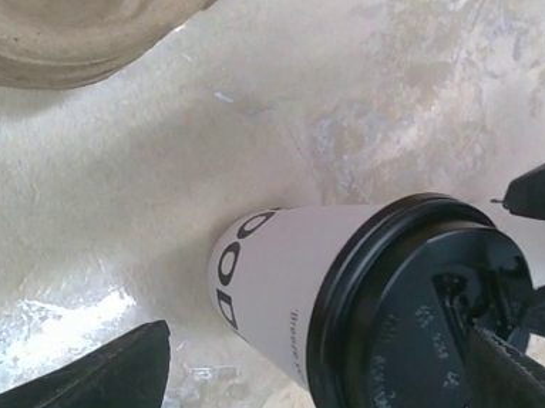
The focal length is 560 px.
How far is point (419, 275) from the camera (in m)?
0.167
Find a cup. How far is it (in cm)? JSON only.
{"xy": [362, 299], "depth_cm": 16.3}
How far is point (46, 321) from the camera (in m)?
0.218
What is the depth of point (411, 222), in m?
0.174
